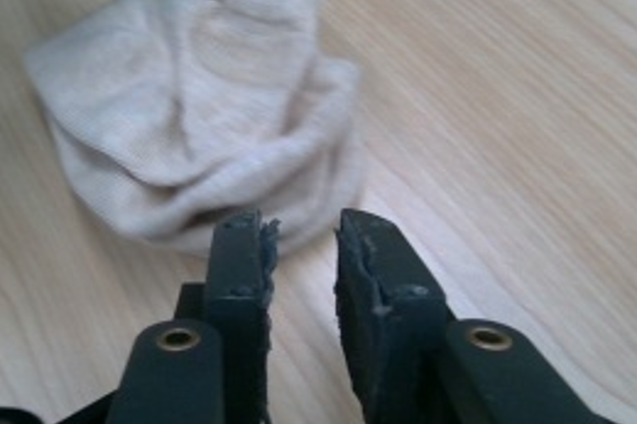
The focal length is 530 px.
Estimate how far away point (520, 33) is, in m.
0.17
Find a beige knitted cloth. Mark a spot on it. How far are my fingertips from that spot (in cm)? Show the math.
Where the fingertips would meet: pixel (300, 258), depth ≈ 11.2 cm
Beige knitted cloth: pixel (197, 96), depth ≈ 13.6 cm
Ahead = object depth − fingertip depth = 13.6 − 11.2 = 2.4 cm
Right of the fingertips ≈ -2.4 cm
Down from the fingertips ≈ -4.0 cm
Total distance = √(ahead² + right² + down²) = √(2.4² + (-2.4)² + (-4.0)²) = 5.2 cm
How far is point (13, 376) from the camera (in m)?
0.14
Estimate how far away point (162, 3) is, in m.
0.15
